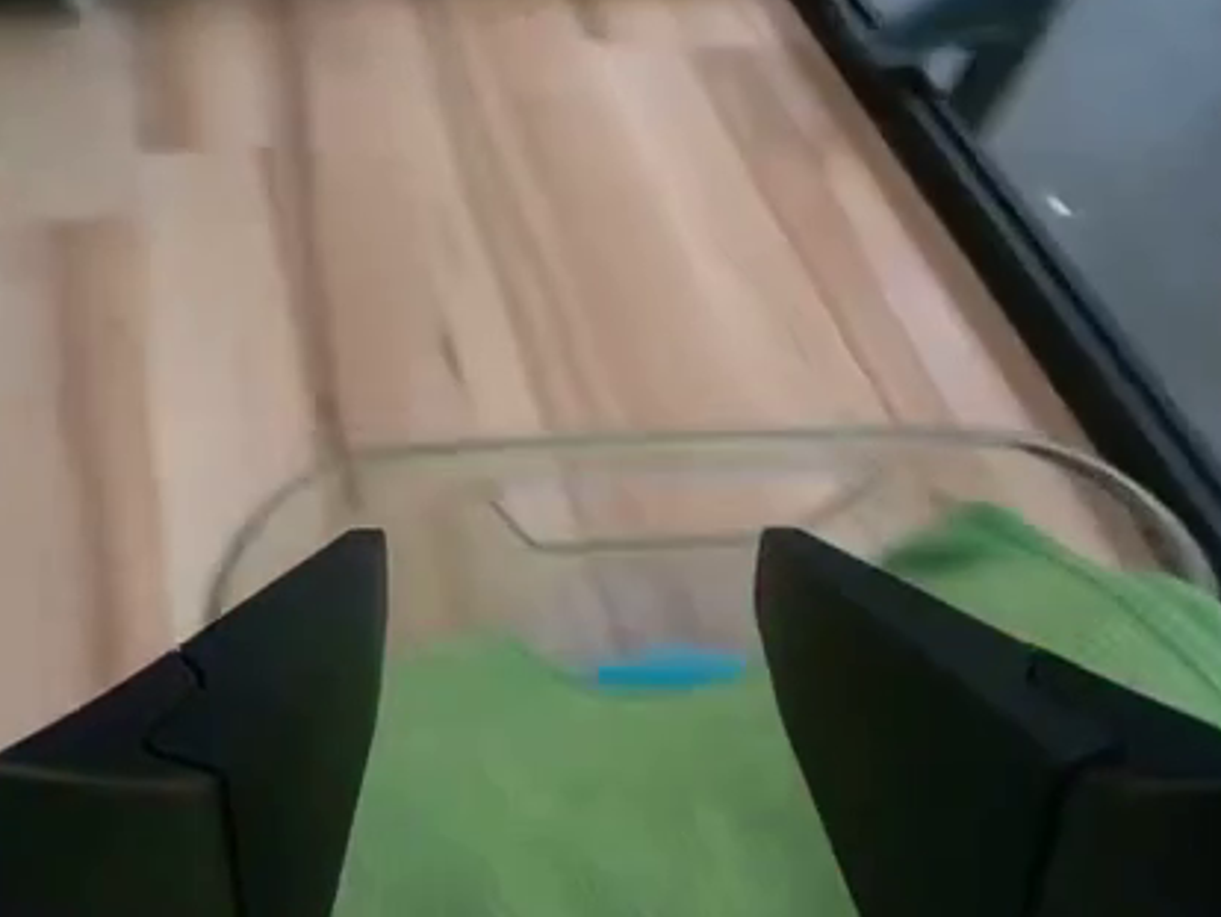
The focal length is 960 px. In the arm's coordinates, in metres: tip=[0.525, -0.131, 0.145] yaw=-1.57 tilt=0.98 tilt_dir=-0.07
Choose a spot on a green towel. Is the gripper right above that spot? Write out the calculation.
Green towel: at (535, 824)
Going straight down, the gripper lands at: (491, 789)
Gap right in the image ≈ 0.009 m
Gap up in the image ≈ -0.006 m
Image right, in the arm's axes = (cos(yaw), sin(yaw)) = (cos(-1.57), sin(-1.57)) = (0.001, -1.000)
Image up, in the arm's axes = (-sin(yaw), cos(yaw)) = (1.000, 0.001)
Move = gap right × image right + gap up × image up = 0.009 × (0.001, -1.000) + (-0.006) × (1.000, 0.001) = (-0.006, -0.009) m
Goal = tip + move = (0.525, -0.131) + (-0.006, -0.009) = (0.519, -0.140) m
Length of the move = √((-0.006)² + (-0.009)²) = 0.011 m
Lined up (within 0.02 m)? 0.011 < 0.02, so yes
